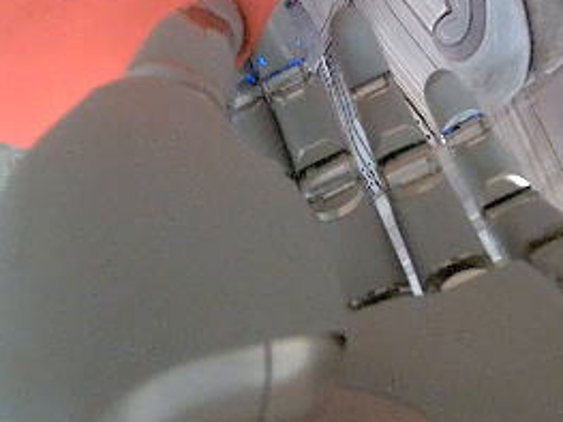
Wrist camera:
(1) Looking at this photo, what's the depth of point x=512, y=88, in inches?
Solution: 16.0in
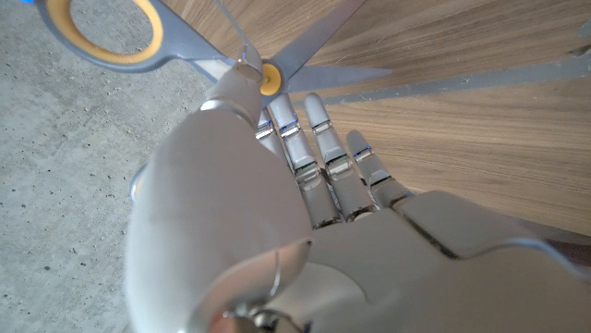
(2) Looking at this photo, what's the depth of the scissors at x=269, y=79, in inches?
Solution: 4.9in
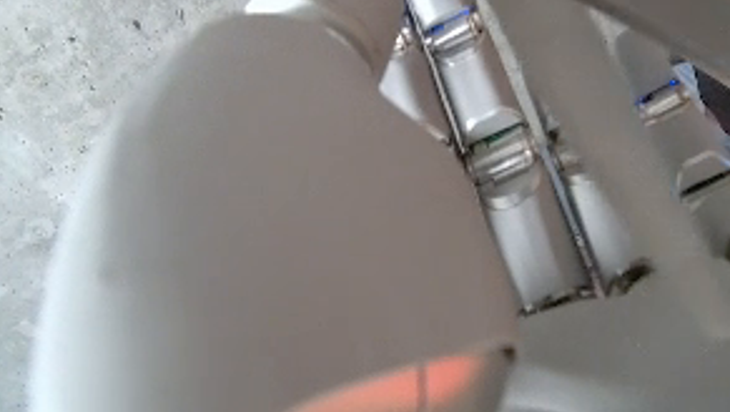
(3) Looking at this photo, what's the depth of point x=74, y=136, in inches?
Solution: 29.6in
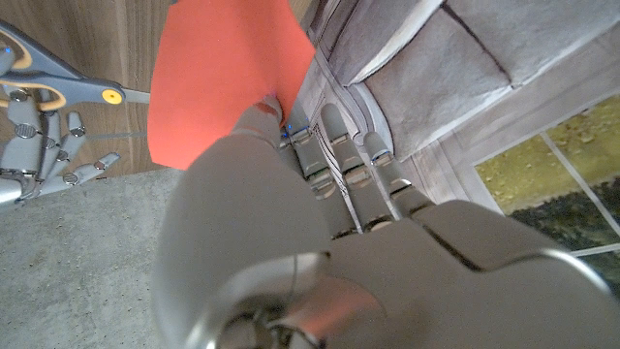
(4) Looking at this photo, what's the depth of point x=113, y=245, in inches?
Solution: 25.6in
